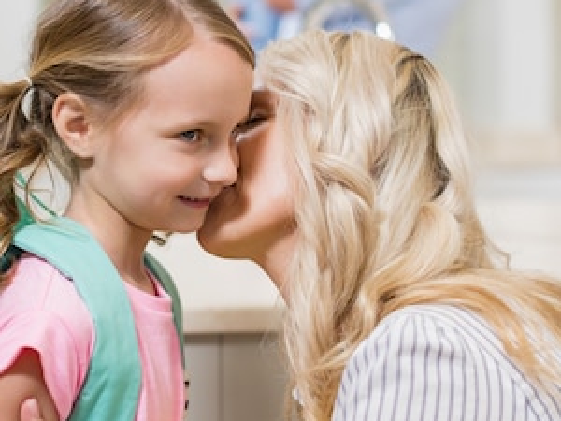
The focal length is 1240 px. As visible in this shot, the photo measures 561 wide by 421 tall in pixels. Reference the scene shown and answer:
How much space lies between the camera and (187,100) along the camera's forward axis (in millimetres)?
1161

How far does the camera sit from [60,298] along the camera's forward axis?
1.08 m

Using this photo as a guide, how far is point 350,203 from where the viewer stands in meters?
1.13

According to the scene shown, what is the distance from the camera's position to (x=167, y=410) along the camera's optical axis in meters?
1.19

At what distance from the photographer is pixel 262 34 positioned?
401 centimetres

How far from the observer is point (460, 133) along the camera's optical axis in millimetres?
1193

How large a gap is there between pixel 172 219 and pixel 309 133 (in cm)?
16

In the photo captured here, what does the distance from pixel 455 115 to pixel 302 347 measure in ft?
0.87

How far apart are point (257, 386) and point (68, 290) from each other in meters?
0.41

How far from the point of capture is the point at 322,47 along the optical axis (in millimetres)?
1210

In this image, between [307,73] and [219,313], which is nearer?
[307,73]

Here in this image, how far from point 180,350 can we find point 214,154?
0.21 metres

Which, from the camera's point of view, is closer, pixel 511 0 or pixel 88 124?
pixel 88 124

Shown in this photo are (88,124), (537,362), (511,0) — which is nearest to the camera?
(537,362)

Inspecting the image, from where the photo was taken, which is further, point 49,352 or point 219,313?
point 219,313

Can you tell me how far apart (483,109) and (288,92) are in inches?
127

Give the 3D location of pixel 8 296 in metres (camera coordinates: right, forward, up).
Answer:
(-0.24, 1.10, -0.08)

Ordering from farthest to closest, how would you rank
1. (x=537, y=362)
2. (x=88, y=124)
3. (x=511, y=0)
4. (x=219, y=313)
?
(x=511, y=0) → (x=219, y=313) → (x=88, y=124) → (x=537, y=362)

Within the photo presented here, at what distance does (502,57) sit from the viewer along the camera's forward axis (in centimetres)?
426

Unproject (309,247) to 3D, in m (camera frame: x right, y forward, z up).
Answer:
(0.03, 1.16, -0.03)

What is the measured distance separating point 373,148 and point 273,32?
9.54ft

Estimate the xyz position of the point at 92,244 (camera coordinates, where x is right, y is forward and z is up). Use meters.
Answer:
(-0.17, 1.14, -0.03)

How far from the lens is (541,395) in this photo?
39.4 inches
